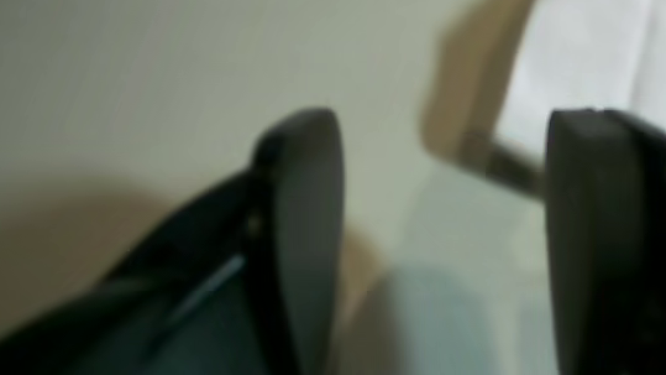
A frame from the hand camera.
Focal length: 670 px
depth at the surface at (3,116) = 16.6 centimeters
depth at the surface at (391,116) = 16.8 centimeters
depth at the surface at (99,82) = 17.3 centimeters
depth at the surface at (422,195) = 15.4 centimeters
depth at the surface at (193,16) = 18.6 centimeters
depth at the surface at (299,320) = 9.3 centimeters
